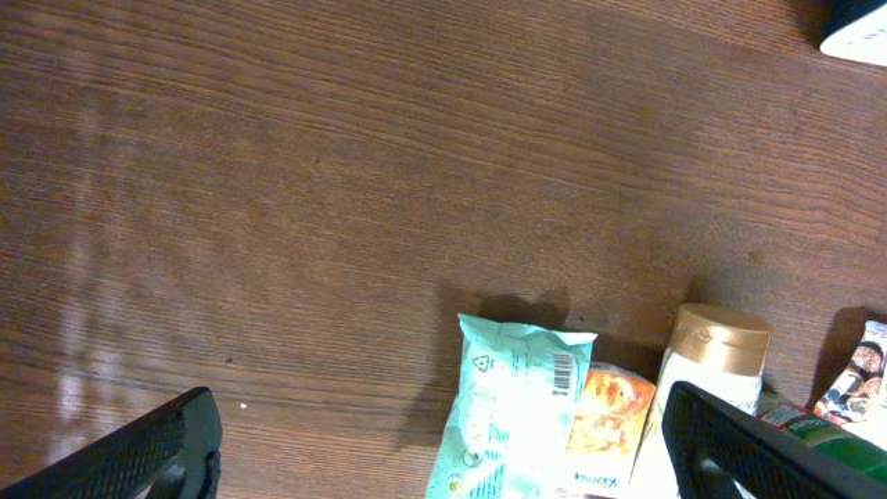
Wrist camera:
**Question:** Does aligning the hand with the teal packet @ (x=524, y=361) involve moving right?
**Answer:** yes

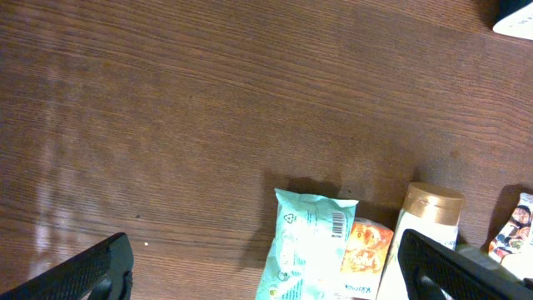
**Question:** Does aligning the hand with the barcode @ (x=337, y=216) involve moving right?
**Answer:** yes

